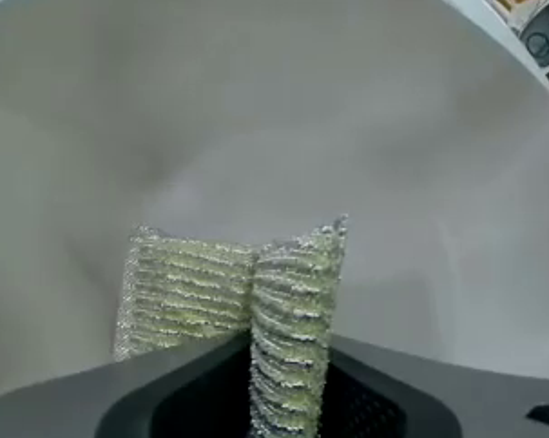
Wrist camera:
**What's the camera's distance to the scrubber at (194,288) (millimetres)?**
111 millimetres

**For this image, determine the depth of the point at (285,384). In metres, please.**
0.079 metres

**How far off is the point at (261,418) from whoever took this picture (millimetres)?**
82 millimetres

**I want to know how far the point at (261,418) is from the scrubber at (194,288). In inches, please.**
2.2 inches

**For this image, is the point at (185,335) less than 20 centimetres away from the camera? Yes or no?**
yes

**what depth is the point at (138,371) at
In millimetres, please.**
72 millimetres

